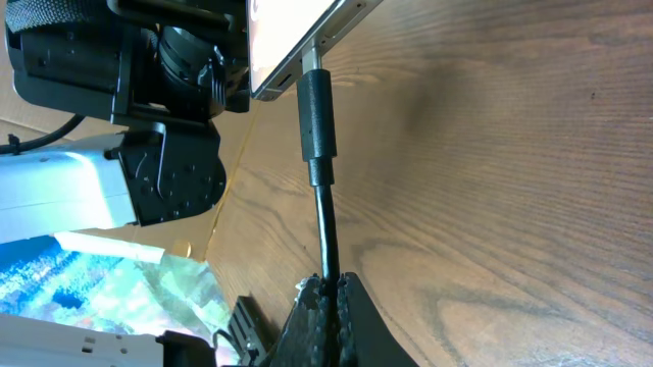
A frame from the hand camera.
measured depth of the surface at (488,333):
230 mm.
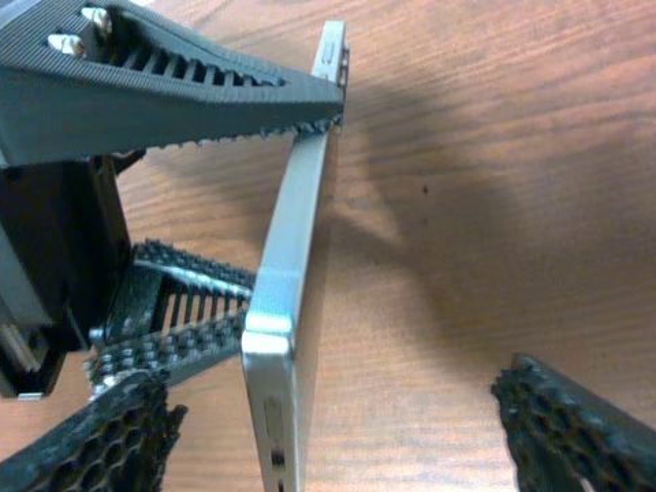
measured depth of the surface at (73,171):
128 mm.
